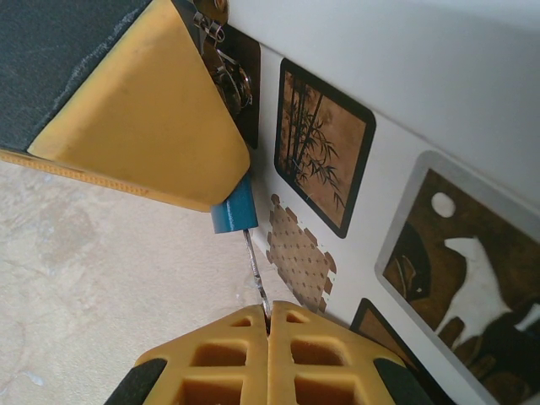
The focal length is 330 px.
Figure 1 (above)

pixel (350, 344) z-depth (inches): 2.7
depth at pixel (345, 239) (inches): 2.7
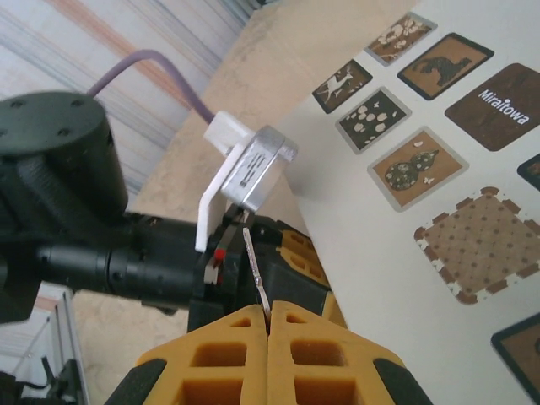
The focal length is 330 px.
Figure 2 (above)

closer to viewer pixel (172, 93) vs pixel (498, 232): pixel (498, 232)
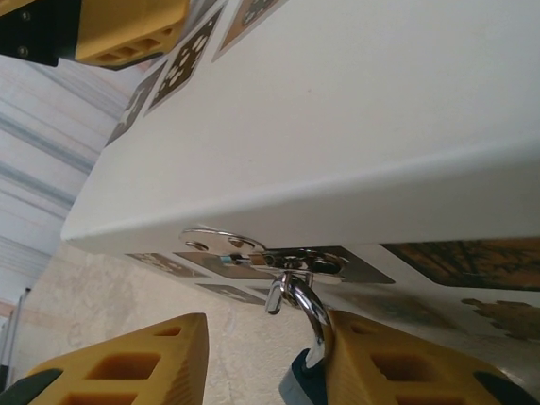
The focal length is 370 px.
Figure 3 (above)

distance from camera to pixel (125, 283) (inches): 12.1
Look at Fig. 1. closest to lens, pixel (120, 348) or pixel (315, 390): pixel (315, 390)
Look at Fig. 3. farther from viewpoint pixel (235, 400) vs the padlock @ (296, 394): pixel (235, 400)
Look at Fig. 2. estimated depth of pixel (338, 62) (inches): 16.3
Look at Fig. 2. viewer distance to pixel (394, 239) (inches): 6.3
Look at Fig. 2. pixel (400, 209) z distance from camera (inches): 6.5
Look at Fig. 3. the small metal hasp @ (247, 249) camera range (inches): 3.5
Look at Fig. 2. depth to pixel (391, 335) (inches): 5.6
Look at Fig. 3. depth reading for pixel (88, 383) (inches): 2.4
